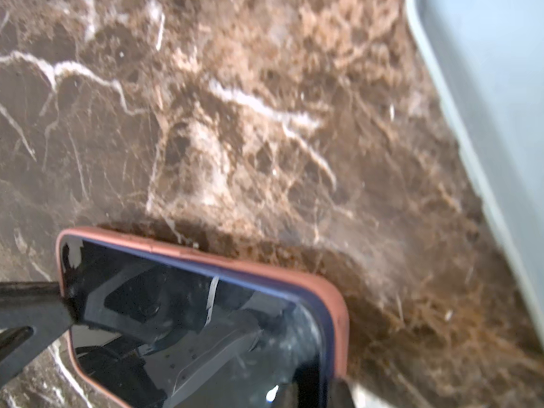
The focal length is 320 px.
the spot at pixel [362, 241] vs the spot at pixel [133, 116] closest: The spot at pixel [362, 241].
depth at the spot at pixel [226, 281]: 11 cm.
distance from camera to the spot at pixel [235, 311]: 11 cm.
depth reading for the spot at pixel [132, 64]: 15 cm.
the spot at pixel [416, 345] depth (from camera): 9 cm.
